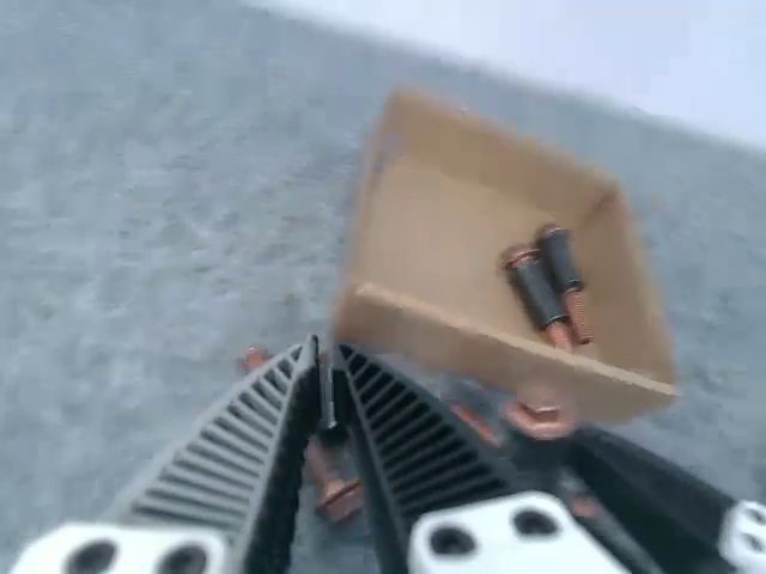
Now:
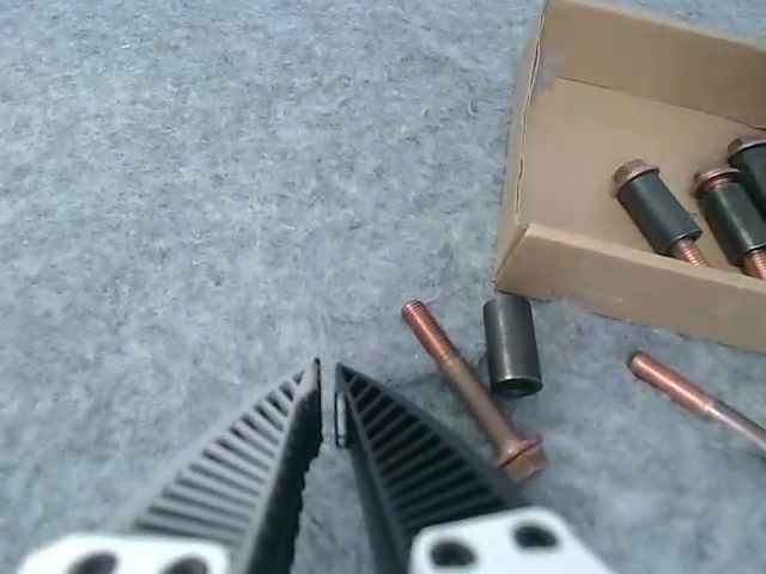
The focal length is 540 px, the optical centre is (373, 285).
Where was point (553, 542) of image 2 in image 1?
on the gripper
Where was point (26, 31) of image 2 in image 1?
out of view
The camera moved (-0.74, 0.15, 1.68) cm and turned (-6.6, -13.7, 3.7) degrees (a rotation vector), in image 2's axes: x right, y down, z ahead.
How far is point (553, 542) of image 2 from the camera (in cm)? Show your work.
In image 1: it moves with the camera, so can't triangulate
Estimated depth ≈ 7.4 cm
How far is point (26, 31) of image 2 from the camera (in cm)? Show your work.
In image 1: out of view, so can't triangulate
Estimated depth ≈ 22.3 cm
